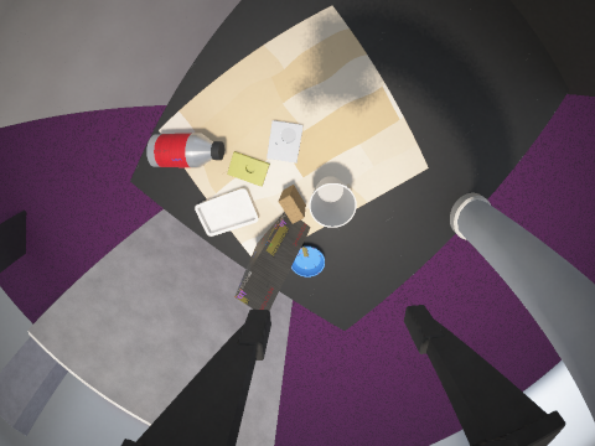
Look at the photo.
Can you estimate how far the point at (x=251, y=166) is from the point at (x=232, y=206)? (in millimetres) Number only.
81
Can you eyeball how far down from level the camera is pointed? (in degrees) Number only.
66
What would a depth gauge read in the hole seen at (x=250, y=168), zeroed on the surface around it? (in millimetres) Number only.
6
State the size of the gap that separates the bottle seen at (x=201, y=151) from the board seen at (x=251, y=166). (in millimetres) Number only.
14
